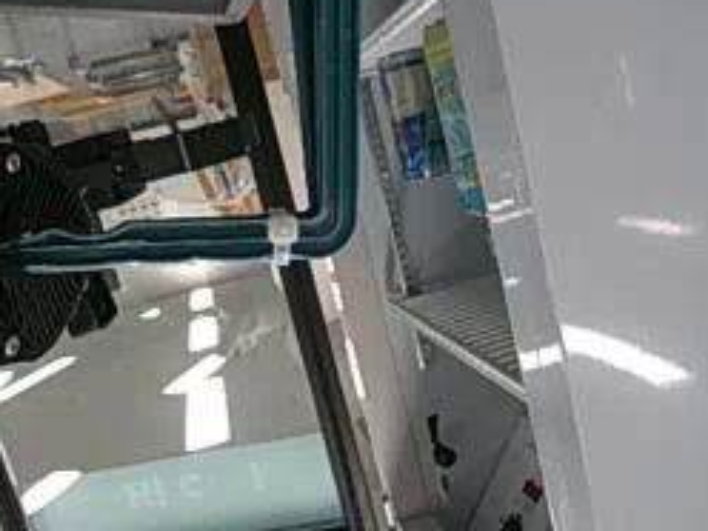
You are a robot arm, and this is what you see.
Is the surface at (563, 392) nearer the camera than the surface at (475, 429), or is it the reverse? The surface at (563, 392) is nearer the lens.
the surface at (666, 472) or the surface at (269, 521) nearer to camera Pretty sure it's the surface at (666, 472).
Who is nearer to the camera, the surface at (683, 349) or the surface at (41, 472)? The surface at (683, 349) is closer to the camera.
Please compute the straight-line distance between the surface at (41, 472) and the surface at (167, 304). Looks like 0.327 meters.
Could you tell me how far apart the surface at (475, 429) and the surface at (683, 349) really are? Just about 0.572 meters.
How far from the camera would you say the surface at (167, 304) is? 0.845 meters.
